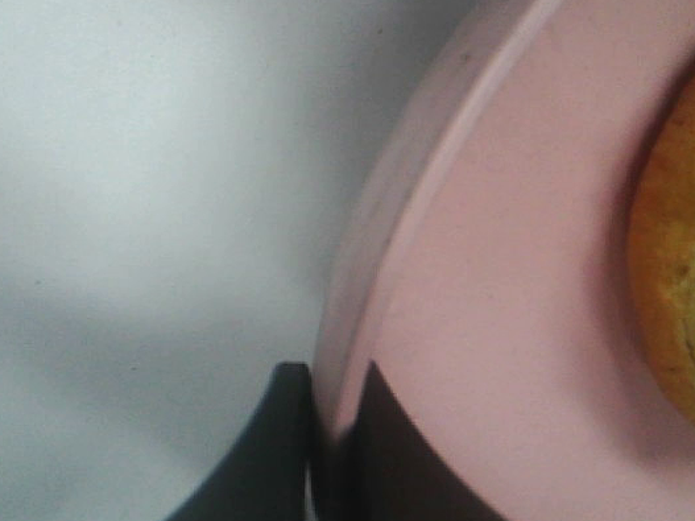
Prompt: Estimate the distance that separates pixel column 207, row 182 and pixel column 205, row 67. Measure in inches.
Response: 1.3

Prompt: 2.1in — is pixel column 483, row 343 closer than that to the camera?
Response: nope

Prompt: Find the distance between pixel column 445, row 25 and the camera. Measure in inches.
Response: 8.5

